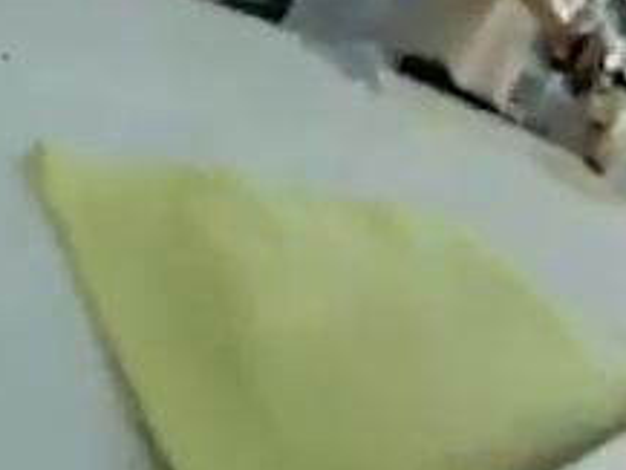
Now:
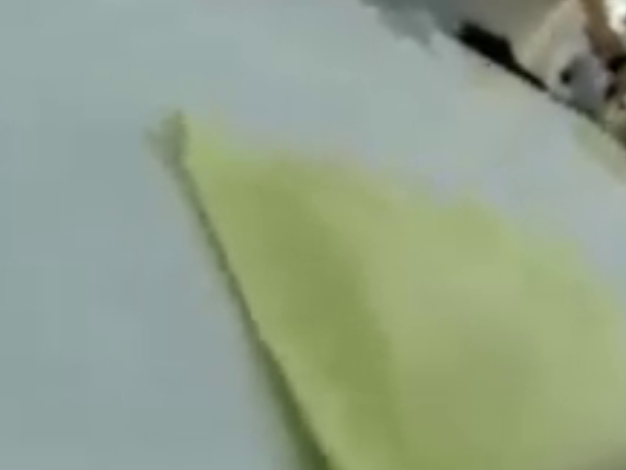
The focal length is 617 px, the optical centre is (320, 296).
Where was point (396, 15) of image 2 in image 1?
[341, 58]
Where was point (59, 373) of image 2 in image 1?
out of view
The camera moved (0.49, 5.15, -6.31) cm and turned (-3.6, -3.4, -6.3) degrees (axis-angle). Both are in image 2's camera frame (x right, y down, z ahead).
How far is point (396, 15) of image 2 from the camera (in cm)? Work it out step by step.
Match in image 1: (341, 58)
Lens distortion: too large to triangulate
Estimated depth: about 106.9 cm
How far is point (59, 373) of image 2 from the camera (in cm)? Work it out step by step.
Match in image 1: out of view, so can't triangulate
Estimated depth: about 15.9 cm
